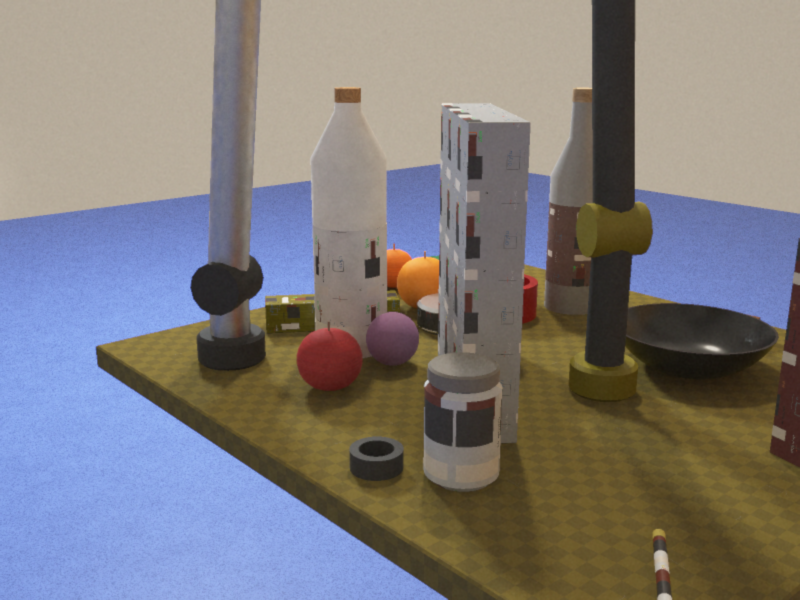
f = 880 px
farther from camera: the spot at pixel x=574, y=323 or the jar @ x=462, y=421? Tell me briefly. The spot at pixel x=574, y=323 is more distant.
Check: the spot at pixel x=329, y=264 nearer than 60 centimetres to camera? Nope
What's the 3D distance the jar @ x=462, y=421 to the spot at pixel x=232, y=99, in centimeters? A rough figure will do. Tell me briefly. About 44 centimetres apart.
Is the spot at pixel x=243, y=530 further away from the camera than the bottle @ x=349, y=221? Yep
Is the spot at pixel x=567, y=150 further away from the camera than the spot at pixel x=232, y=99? Yep
